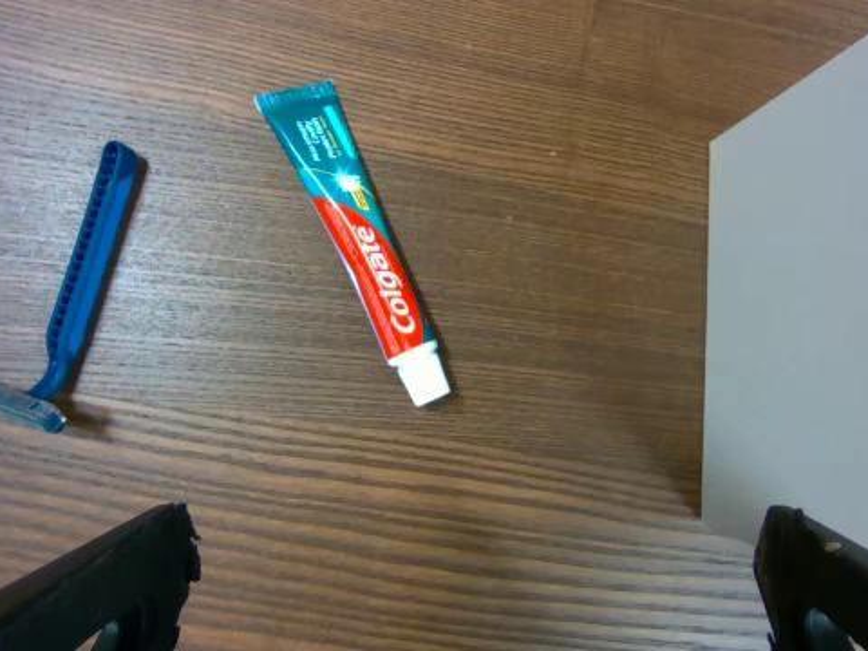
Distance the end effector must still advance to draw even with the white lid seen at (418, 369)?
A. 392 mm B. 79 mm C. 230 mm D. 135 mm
D. 135 mm
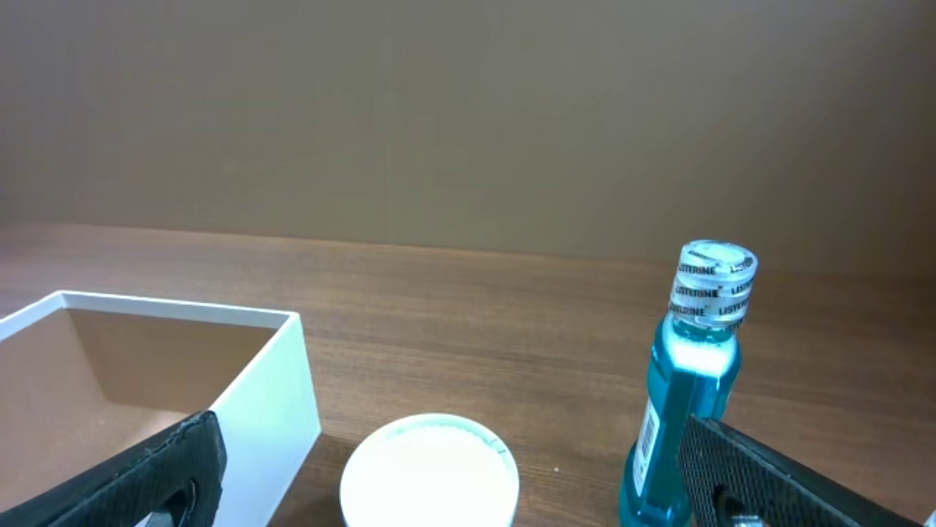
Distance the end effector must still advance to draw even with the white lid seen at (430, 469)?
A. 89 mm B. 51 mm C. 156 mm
A. 89 mm
